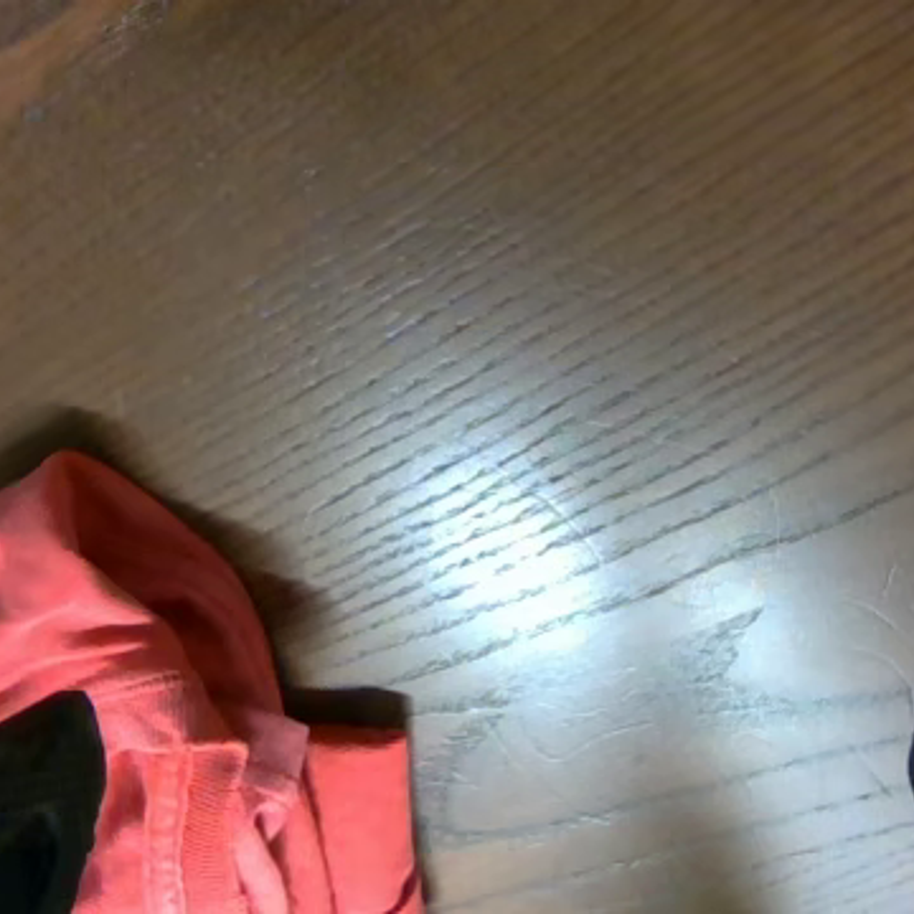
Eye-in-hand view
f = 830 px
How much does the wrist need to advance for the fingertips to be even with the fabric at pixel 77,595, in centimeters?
8.0 centimeters ahead.
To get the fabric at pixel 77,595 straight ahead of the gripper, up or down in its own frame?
Move down.
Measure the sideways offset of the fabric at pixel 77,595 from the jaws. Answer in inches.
From here, 3.7 inches left.
